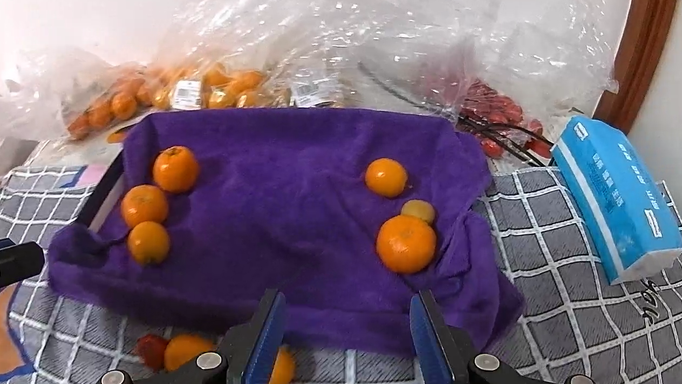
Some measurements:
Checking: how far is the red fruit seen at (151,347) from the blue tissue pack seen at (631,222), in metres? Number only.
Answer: 0.357
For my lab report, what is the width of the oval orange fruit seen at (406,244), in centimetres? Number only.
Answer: 4.1
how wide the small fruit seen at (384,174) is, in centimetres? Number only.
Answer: 3.3
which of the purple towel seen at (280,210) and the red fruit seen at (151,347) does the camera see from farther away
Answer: purple towel
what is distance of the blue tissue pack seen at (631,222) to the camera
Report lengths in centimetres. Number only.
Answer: 19.2
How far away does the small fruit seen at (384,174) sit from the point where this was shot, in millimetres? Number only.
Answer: 263
